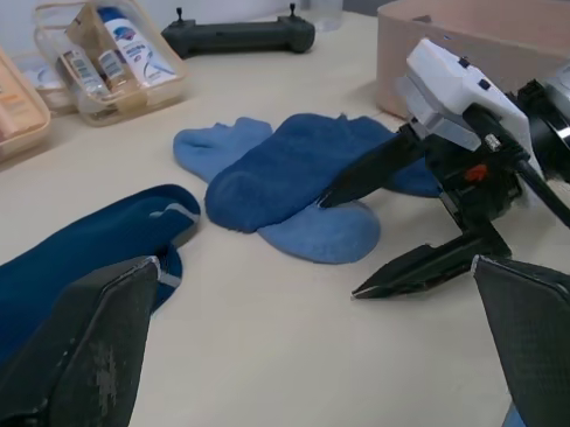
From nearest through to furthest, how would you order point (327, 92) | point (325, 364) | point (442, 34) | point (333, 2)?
1. point (325, 364)
2. point (442, 34)
3. point (327, 92)
4. point (333, 2)

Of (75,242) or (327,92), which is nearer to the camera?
(75,242)

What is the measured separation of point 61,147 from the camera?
0.439 m

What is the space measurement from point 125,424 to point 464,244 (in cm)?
21.1

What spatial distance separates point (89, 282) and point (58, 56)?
1.513 ft

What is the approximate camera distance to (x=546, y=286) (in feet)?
0.253

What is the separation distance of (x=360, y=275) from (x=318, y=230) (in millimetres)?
48

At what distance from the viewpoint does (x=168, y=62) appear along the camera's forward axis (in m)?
0.503

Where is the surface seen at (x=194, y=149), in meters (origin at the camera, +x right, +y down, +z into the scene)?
(-0.082, -0.057, 0.415)

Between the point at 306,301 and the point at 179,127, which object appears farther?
the point at 179,127

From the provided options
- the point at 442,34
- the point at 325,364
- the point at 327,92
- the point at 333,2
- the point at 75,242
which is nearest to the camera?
the point at 325,364

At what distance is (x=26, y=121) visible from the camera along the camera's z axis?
41.0 centimetres

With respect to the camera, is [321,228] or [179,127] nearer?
[321,228]

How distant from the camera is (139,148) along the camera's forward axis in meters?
0.431

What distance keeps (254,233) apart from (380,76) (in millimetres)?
234

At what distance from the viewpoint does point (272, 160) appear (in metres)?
0.371

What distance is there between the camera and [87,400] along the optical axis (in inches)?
2.46

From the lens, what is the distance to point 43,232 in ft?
1.075

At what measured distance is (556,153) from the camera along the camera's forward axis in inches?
9.71

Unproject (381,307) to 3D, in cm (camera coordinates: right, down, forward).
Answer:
(5.4, 5.3, 26.0)

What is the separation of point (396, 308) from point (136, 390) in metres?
0.199

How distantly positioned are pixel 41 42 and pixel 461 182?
447 mm

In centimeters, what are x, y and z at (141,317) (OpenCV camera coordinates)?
(-2.8, 2.1, 8.9)
